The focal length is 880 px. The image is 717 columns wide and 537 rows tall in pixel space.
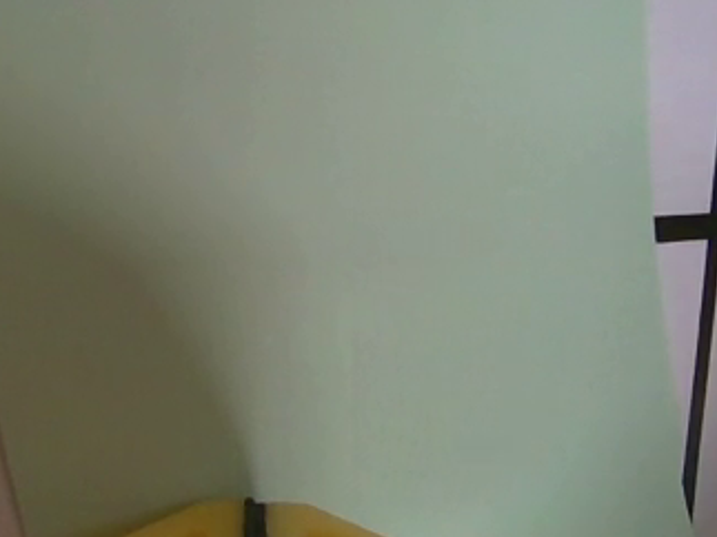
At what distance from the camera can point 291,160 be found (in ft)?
0.30

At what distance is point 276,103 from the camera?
0.09 m

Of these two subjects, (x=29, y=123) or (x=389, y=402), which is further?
(x=389, y=402)

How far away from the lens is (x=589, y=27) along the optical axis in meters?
0.12

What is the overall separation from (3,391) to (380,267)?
0.145 feet

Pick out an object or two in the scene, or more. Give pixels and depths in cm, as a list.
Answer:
- sheet [314, 134]: 9.3 cm

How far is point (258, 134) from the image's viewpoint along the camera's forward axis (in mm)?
89

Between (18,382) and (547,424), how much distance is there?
0.07m

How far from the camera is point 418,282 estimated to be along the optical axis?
0.348 feet

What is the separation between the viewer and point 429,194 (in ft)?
0.34

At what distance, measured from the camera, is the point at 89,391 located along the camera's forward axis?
0.08 metres

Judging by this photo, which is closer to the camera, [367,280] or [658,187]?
[367,280]

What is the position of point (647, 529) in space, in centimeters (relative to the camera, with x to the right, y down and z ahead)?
(4.4, 4.0, 14.4)

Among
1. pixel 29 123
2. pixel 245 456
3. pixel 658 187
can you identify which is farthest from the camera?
pixel 658 187

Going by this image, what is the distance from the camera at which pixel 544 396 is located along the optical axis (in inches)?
4.87

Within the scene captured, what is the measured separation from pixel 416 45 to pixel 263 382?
4.1 cm

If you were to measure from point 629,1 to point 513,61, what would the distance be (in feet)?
0.08

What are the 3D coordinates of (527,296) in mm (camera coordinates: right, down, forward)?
(21, 3, 118)
